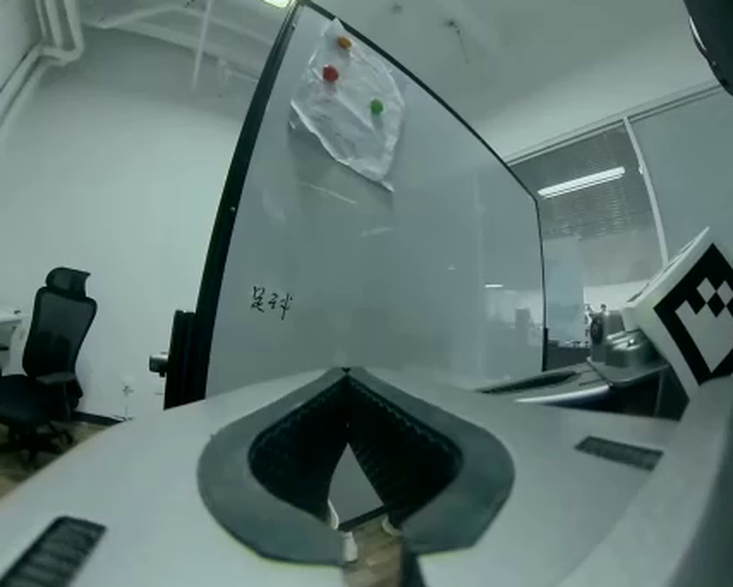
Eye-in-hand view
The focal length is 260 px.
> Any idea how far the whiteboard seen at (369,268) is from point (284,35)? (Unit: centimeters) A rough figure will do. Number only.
40
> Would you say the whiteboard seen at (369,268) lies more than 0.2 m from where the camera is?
yes
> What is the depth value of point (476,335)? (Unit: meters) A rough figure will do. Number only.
0.59
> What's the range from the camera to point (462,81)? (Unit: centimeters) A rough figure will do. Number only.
222
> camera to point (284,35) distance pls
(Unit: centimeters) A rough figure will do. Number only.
27
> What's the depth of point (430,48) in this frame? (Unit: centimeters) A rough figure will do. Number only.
191
